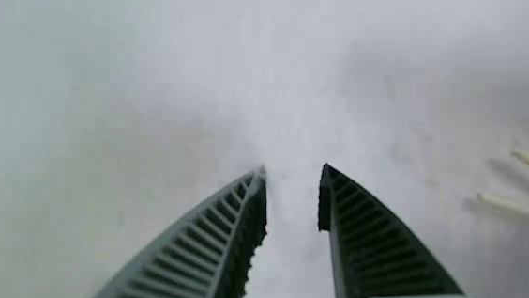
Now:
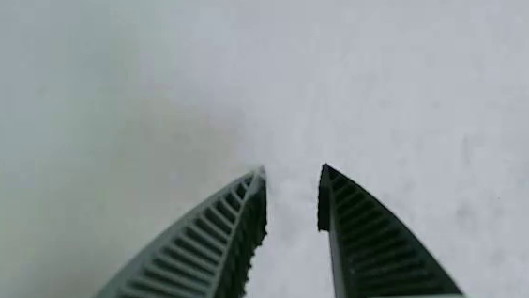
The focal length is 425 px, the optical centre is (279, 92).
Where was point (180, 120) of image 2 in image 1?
[115, 105]
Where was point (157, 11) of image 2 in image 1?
[69, 1]
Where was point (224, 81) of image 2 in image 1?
[151, 57]
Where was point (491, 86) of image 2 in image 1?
[415, 6]
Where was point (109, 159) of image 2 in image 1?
[53, 157]
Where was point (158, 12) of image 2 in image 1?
[71, 1]
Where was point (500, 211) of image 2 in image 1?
[438, 125]
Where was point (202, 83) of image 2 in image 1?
[129, 63]
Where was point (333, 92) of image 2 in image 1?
[260, 45]
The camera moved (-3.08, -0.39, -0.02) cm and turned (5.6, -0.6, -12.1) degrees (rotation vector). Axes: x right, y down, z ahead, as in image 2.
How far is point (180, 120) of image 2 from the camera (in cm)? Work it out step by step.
In image 1: (115, 105)
Lens distortion: small
Corrected for the turn = (115, 105) rotated by (-5.6, 0.6, 12.1) degrees = (116, 112)
Shift in x = 116 − 180 = -64 px
Pixels from centre = 116 − 279 = -163 px
Depth = (focal length × move right − pixels from centre × move ahead) ÷ shift = (425 × (-3.08) − (-163) × (-0.02)) ÷ (-64) = (-1309 − 3.26) ÷ (-64) = -1312.26 ÷ (-64) = 20.5 cm
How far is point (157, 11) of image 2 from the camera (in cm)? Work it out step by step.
In image 1: (69, 1)
Lens distortion: small
Corrected for the turn = (69, 1) rotated by (-5.6, 0.6, 12.1) degrees = (98, 4)
Shift in x = 98 − 157 = -59 px
Pixels from centre = 98 − 279 = -181 px
Depth = (focal length × move right − pixels from centre × move ahead) ÷ shift = (425 × (-3.08) − (-181) × (-0.02)) ÷ (-59) = (-1309 − 3.62) ÷ (-59) = -1312.62 ÷ (-59) = 22.2 cm
